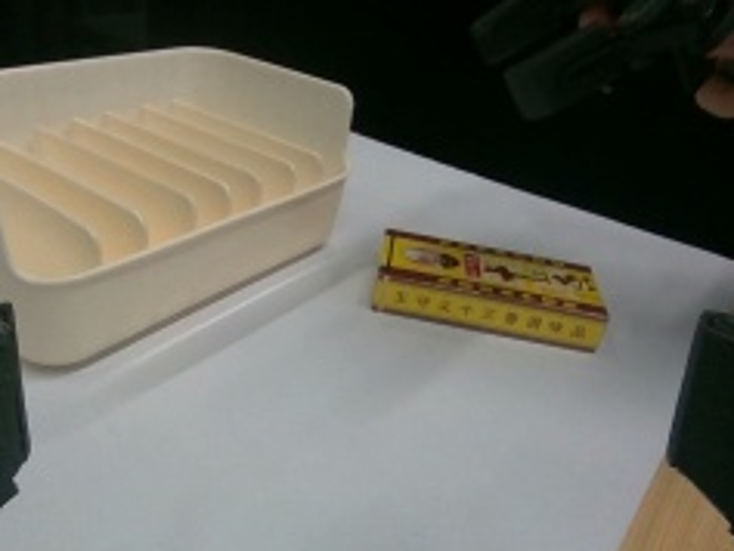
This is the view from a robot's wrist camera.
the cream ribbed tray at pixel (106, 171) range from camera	13.0 inches
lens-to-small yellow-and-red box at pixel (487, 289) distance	14.3 inches
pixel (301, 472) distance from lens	10.1 inches
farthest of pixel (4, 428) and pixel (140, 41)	pixel (140, 41)
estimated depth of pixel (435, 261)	14.9 inches
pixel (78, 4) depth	86.3 inches
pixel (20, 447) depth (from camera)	3.3 inches
